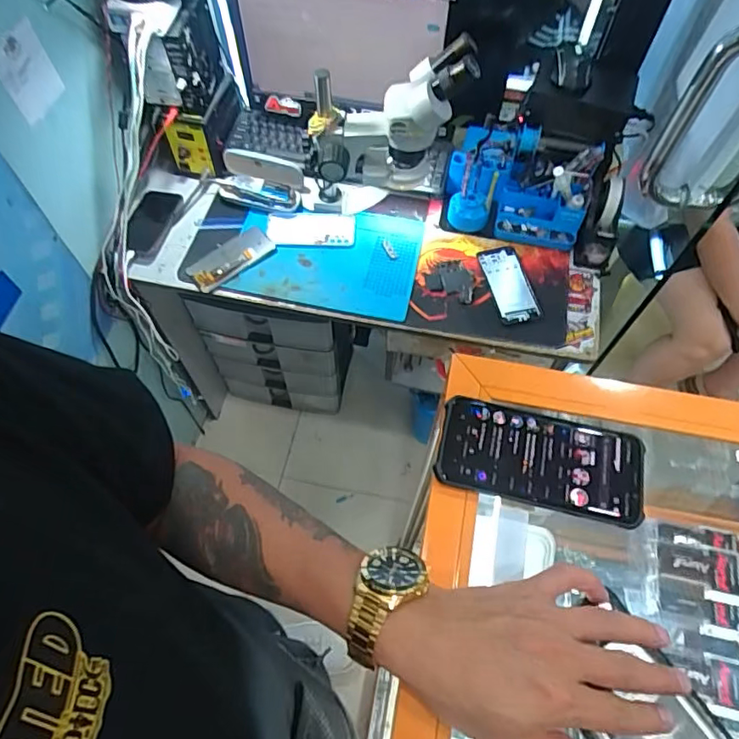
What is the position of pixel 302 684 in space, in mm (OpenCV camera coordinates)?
(-64, 302, 518)

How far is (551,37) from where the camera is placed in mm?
1547

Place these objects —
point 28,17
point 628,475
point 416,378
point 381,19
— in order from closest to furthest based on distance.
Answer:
1. point 628,475
2. point 28,17
3. point 381,19
4. point 416,378

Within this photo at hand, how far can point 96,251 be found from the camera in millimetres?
934

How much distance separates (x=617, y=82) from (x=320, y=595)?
3.029 feet

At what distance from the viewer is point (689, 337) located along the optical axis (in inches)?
49.18

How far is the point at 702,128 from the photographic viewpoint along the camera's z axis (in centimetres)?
75.7

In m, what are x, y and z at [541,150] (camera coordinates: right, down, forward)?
(0.301, -0.383, 0.946)

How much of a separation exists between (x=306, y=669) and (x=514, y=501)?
302mm

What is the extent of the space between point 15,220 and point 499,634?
2.686ft

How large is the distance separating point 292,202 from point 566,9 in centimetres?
125.5

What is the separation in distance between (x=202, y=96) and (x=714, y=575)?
101.5 centimetres

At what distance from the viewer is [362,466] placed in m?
1.547

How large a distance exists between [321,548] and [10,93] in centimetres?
75.6

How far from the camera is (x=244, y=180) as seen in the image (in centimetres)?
101.9

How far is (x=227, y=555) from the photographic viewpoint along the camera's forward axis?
37.2 cm

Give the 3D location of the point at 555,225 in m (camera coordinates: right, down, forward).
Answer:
(0.337, -0.261, 0.980)

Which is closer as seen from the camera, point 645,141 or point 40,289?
point 40,289

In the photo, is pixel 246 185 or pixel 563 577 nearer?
pixel 563 577

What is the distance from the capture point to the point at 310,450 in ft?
5.149

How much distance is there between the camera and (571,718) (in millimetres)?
294

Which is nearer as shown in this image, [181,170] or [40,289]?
[40,289]

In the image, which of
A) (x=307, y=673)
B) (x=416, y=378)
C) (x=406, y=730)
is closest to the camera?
(x=406, y=730)
